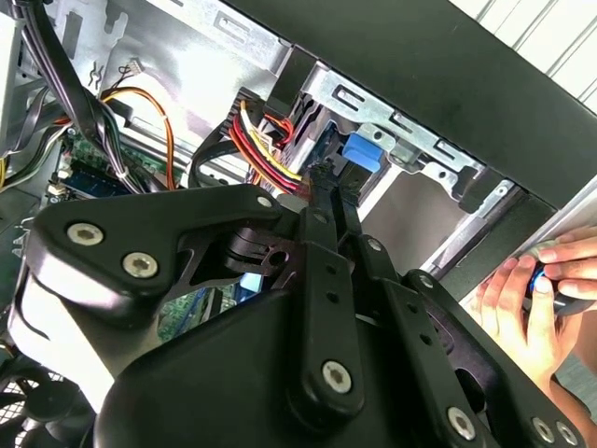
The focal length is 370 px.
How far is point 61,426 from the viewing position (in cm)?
32.5

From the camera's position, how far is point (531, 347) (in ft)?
1.230

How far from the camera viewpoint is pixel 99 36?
0.724 feet

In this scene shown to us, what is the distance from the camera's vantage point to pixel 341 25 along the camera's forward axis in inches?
4.74

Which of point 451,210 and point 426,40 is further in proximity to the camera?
point 451,210

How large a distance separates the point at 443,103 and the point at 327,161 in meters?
0.055

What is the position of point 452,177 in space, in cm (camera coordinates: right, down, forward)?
(6.9, -2.0, 16.4)

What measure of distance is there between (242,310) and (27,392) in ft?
1.226

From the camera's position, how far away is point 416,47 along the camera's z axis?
0.124 meters

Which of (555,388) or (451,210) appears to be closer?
(451,210)

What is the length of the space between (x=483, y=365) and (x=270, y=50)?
0.382ft

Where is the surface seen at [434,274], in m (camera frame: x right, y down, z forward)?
(0.067, 0.026, 0.180)

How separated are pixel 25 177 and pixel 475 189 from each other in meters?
0.341

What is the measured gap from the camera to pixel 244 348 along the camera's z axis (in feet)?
0.227

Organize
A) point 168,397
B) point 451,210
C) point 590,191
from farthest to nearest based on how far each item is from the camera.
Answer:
1. point 590,191
2. point 451,210
3. point 168,397

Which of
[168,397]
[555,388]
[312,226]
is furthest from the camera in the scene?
[555,388]

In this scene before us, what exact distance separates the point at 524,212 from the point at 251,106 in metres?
0.130

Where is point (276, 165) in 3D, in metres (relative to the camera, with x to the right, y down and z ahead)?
(-0.009, -0.024, 0.157)

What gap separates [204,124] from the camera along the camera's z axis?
311 millimetres

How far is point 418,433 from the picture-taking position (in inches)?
2.61

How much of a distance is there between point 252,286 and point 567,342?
0.385 metres

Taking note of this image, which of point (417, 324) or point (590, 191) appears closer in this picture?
point (417, 324)

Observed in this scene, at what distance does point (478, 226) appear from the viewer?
166mm
